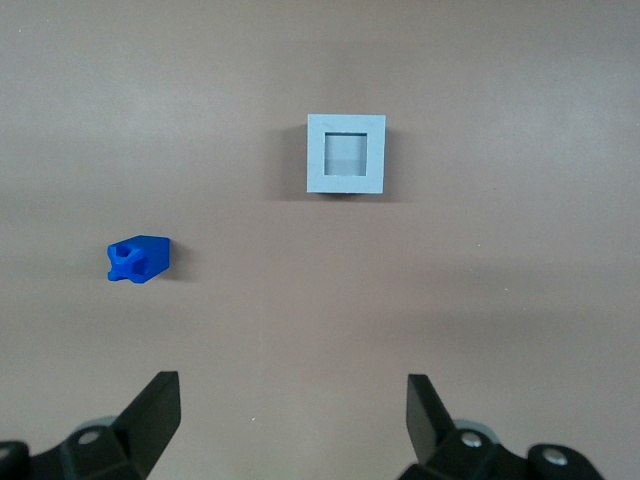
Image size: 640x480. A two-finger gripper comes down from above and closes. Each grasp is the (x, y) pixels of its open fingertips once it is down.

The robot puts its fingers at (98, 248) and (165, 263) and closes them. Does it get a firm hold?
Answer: Yes

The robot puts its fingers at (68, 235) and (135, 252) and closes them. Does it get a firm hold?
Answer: No

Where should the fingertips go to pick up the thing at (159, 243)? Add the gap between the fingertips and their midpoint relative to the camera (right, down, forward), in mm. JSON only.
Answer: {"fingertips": [[122, 227], [124, 291]], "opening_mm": 84, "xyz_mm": [-258, 24, 491]}

